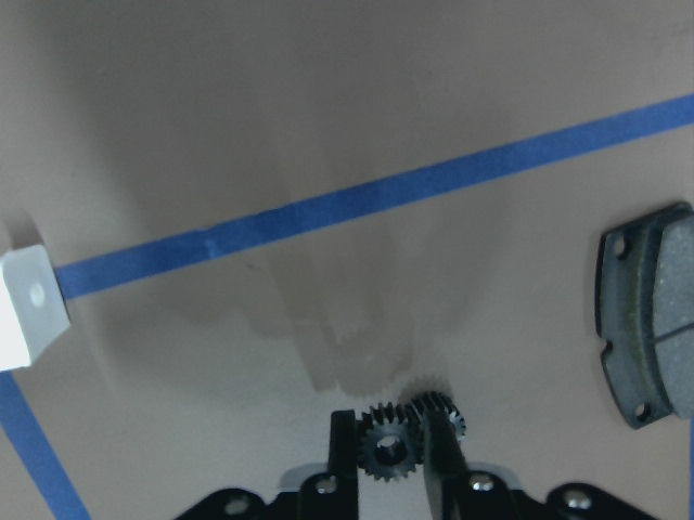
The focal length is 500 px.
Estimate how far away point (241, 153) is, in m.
0.143
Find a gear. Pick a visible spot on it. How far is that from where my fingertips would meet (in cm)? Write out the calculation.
Where the fingertips would meet: at (388, 442), depth ≈ 16.0 cm
Gear: at (388, 436), depth ≈ 14.7 cm
Ahead = object depth − fingertip depth = 14.7 − 16.0 = -1.3 cm
Right of the fingertips ≈ -0.1 cm
Down from the fingertips ≈ -0.7 cm
Distance = √(ahead² + right² + down²) = √((-1.3)² + (-0.1)² + (-0.7)²) = 1.5 cm
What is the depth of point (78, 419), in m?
0.157
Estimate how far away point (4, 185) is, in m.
0.133
